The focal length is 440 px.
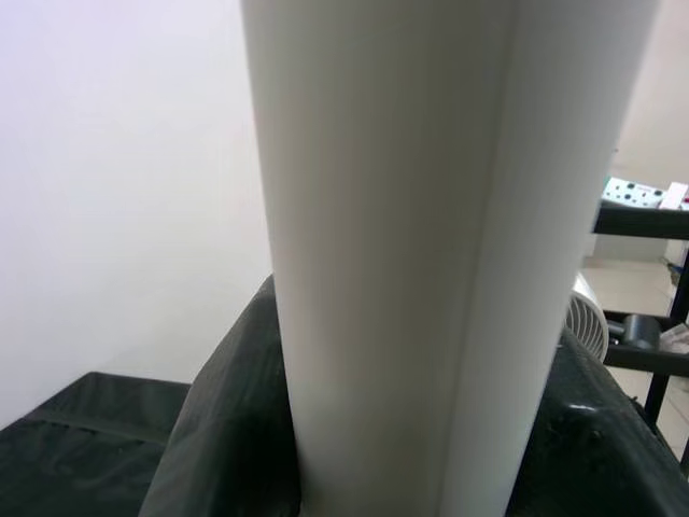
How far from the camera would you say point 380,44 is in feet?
0.150

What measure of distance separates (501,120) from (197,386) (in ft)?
0.171

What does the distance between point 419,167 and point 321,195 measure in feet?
0.043

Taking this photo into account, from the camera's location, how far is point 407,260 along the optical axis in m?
0.055

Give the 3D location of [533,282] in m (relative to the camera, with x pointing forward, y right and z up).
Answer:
(0.058, 0.025, -0.003)

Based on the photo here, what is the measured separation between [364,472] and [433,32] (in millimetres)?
54

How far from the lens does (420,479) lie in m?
0.058

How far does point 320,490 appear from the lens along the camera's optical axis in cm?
6.2

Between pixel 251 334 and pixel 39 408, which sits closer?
pixel 251 334

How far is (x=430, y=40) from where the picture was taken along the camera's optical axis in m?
0.045

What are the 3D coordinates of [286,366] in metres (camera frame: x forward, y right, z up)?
(0.061, -0.008, -0.015)

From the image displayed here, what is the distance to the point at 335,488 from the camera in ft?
0.199

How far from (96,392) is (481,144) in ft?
2.259

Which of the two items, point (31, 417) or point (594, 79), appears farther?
point (31, 417)

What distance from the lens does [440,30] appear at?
44 mm

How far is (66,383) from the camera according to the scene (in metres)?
0.572

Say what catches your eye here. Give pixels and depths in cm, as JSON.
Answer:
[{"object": "leg", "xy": [430, 260], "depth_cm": 5.4}]
